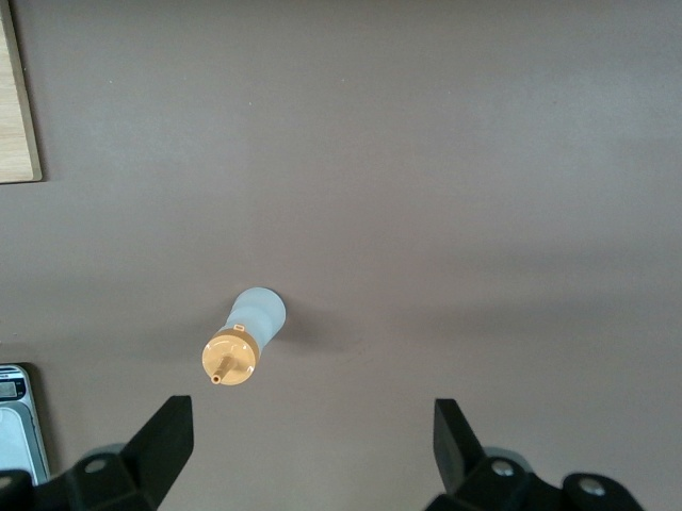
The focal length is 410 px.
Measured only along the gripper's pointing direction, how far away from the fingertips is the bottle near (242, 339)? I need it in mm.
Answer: 234 mm
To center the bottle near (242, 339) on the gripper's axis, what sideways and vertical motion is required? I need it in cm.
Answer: 8.5 cm to the left and 4.7 cm down
